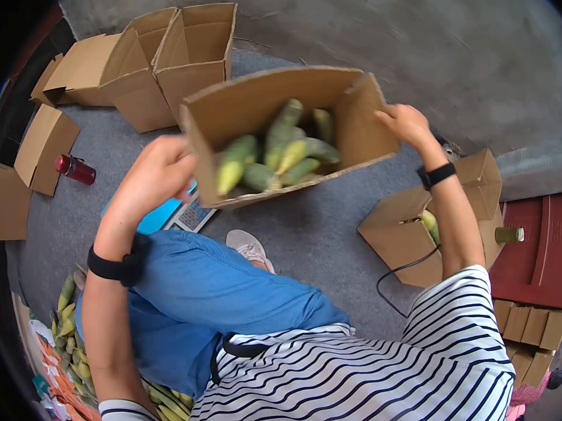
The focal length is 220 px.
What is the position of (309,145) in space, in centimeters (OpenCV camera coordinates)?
(6.6, -15.8, 50.6)

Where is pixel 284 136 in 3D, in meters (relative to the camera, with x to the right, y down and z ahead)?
(0.005, -0.169, 0.475)

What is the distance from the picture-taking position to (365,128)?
1.420ft

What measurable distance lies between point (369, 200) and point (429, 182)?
0.54 m

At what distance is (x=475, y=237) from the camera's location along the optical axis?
0.707ft

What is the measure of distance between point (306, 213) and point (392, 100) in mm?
695

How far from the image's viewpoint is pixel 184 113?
29.5cm

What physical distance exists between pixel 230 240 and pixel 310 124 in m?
0.43

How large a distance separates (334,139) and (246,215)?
37.5 centimetres

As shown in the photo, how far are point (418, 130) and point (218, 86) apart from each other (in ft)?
1.10

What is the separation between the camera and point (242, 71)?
777 millimetres

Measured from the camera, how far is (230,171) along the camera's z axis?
45.9 centimetres

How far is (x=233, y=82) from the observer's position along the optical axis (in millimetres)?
310

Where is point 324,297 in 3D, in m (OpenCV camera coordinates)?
(0.085, 0.174, 0.404)

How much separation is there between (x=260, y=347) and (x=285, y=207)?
494mm

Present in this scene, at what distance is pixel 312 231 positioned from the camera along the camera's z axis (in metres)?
0.75

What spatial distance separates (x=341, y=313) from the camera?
409mm

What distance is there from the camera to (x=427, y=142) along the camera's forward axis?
275 mm
